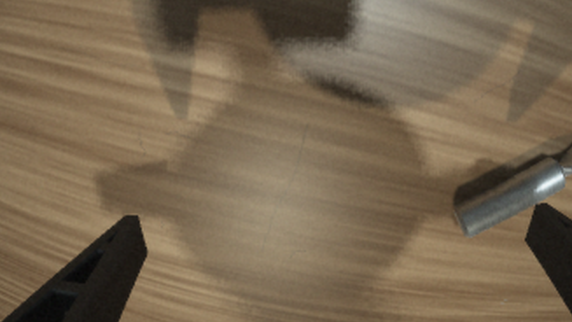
The spot at (x=411, y=265) and the spot at (x=188, y=175): distance?
a. 7.6in
b. 16.2in
c. 1.6in
d. 3.5in
d. 3.5in
Compute the depth of the spot at (x=102, y=189) in camera coordinates.
a. 9.2in
b. 5.5in
c. 2.0in
d. 3.3in
b. 5.5in
How far does the camera sit from the spot at (x=565, y=112)?
a. 8.8in
b. 16.9in
c. 4.6in
d. 2.4in
c. 4.6in
